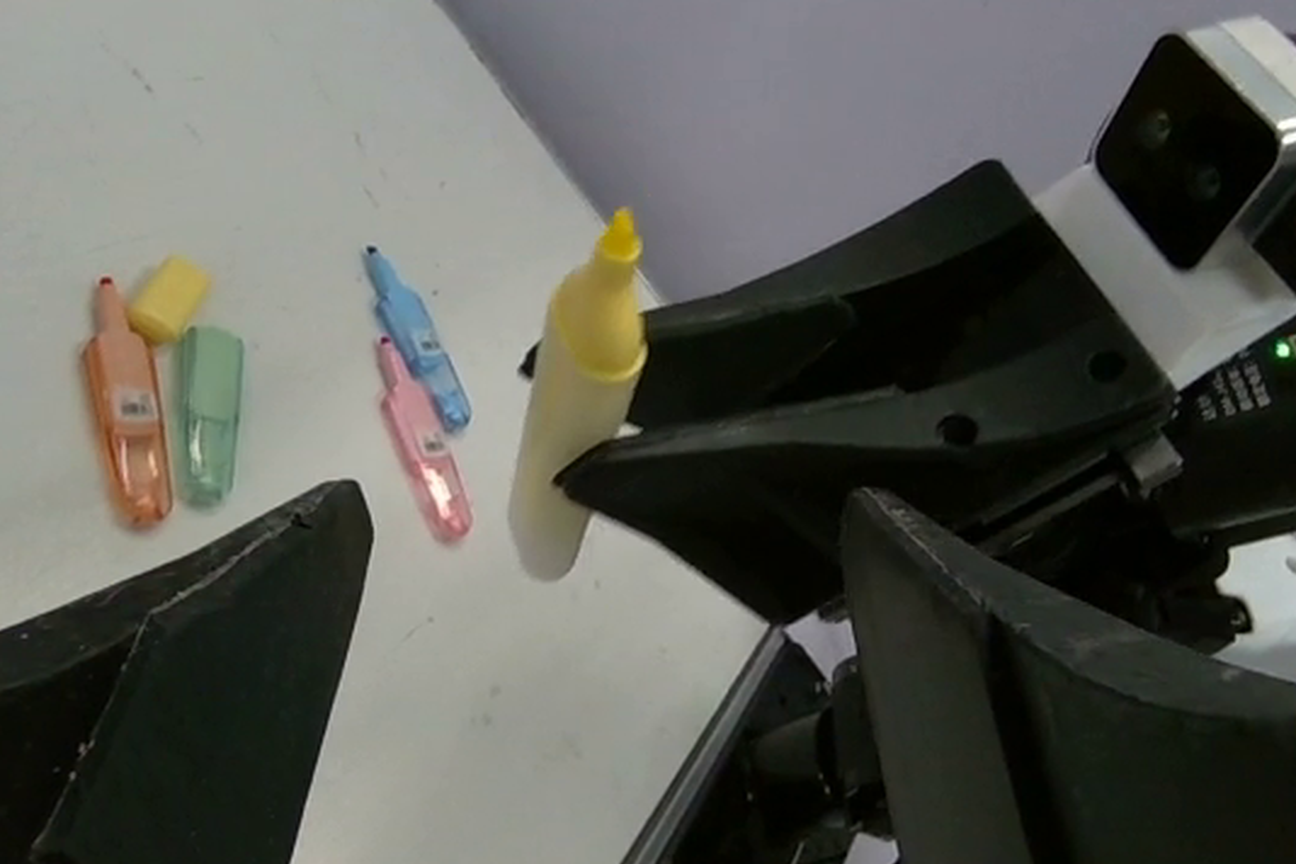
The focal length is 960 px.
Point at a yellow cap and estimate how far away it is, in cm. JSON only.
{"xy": [175, 292], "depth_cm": 43.2}
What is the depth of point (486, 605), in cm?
48.9
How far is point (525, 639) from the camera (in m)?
0.495
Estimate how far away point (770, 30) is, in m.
0.668
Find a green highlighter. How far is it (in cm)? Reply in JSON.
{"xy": [207, 353], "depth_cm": 43.4}
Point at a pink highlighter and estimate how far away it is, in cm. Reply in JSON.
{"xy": [406, 404], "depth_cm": 50.0}
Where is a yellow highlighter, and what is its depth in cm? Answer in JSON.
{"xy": [590, 355], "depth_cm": 16.2}
